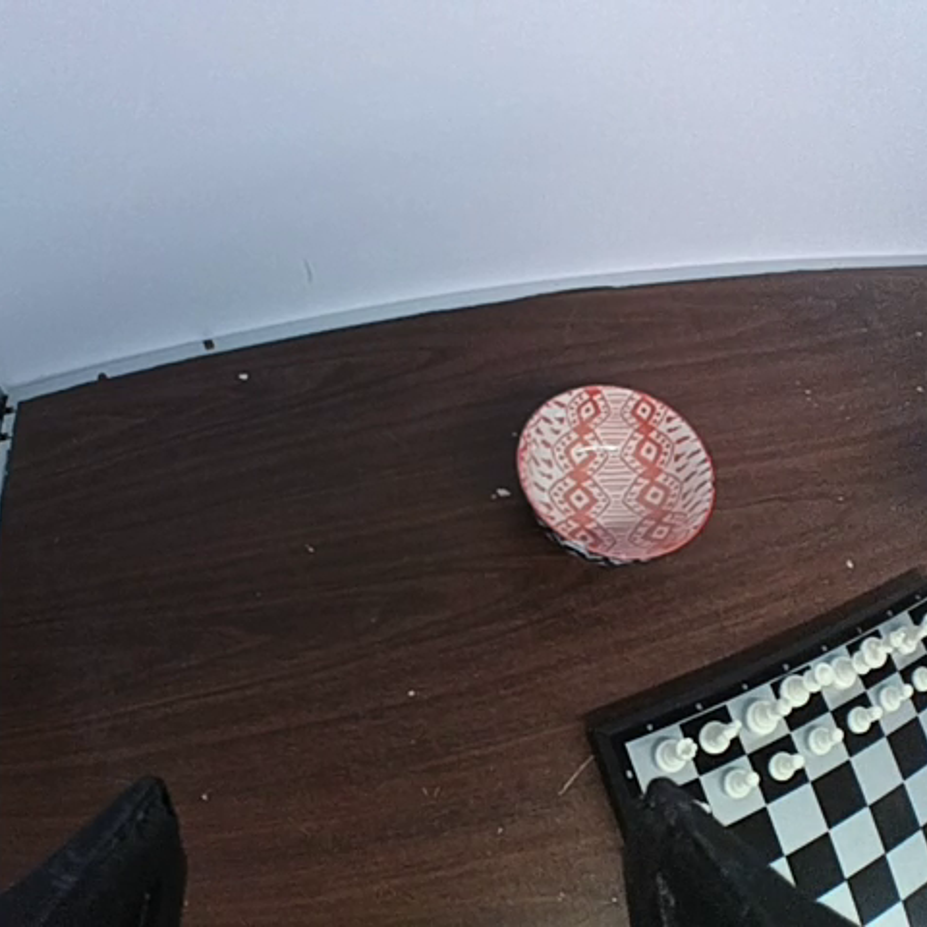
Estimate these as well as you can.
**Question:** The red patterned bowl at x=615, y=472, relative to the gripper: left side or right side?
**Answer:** right

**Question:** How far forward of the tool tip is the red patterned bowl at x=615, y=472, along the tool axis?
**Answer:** 0.311 m

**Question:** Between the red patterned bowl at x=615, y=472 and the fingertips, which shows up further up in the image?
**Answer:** the red patterned bowl at x=615, y=472

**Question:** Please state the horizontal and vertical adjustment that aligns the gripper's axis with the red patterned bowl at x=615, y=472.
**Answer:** right: 0.136 m; down: 0.074 m

